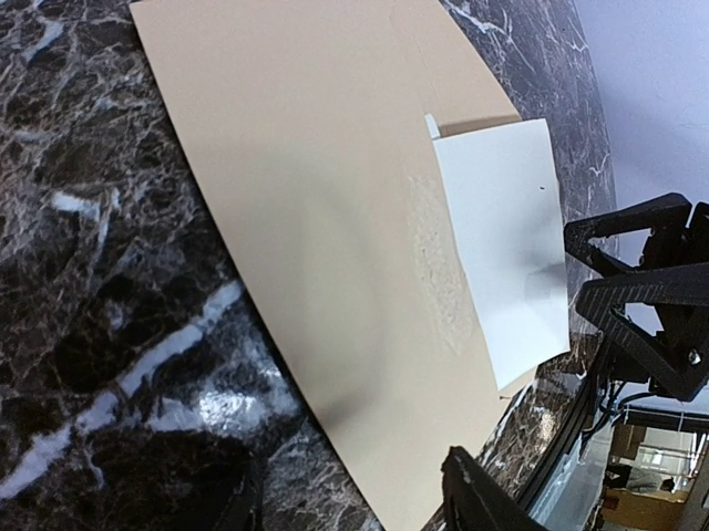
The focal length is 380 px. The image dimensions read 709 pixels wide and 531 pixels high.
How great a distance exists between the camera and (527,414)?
23.0 centimetres

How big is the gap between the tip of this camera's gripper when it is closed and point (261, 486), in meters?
0.027

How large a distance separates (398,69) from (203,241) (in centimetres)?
9.5

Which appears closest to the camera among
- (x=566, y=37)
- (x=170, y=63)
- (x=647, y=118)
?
(x=170, y=63)

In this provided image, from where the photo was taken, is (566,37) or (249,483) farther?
(566,37)

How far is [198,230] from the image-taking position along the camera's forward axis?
85mm

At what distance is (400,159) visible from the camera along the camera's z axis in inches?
5.00

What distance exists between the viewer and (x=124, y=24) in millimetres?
68

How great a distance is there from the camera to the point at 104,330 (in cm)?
7.0

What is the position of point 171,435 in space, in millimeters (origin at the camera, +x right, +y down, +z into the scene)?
(-42, 41, 80)

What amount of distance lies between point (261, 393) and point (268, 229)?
0.044 meters

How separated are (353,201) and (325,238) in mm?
16

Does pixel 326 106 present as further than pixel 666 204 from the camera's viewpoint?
No

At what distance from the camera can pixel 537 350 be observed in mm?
185

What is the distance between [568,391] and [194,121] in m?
0.368

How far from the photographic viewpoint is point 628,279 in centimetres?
12.4

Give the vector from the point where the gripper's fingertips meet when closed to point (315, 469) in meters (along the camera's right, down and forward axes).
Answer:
(-0.012, 0.010, 0.017)

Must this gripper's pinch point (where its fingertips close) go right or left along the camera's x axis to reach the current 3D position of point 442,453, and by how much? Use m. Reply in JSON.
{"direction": "right", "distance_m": 0.041}

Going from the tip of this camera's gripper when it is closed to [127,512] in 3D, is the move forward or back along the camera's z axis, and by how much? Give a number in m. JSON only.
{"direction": "back", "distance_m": 0.022}

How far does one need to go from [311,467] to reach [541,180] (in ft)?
0.505

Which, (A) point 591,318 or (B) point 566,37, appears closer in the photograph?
(A) point 591,318

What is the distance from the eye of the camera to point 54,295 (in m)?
0.063

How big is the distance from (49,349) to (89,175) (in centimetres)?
3.8

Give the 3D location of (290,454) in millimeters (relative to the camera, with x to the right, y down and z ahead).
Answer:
(-16, 56, 103)

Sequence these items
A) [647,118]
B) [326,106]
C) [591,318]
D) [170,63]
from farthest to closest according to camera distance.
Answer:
[647,118] > [591,318] > [326,106] > [170,63]

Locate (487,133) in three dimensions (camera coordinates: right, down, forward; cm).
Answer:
(6.1, -5.7, 14.8)

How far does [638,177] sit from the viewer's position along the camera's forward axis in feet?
1.613
